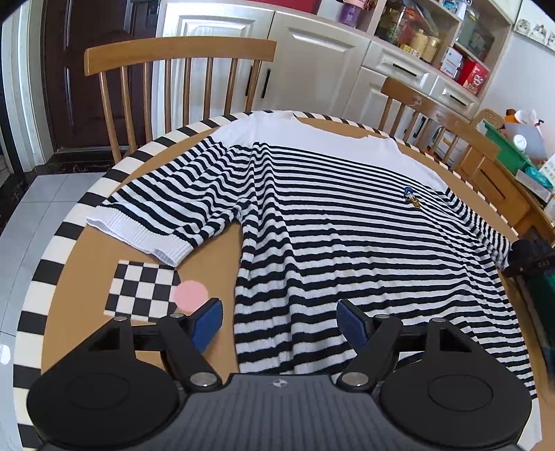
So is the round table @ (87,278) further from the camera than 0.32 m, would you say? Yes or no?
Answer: No.
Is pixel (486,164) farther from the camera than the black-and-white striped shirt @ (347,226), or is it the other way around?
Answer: pixel (486,164)
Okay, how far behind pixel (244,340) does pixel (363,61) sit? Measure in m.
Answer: 0.746
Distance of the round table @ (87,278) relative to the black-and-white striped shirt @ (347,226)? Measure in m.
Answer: 0.259
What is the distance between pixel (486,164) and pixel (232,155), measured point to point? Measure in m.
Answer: 1.084
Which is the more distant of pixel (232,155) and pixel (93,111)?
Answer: pixel (93,111)
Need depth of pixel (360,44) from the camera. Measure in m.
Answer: 0.848
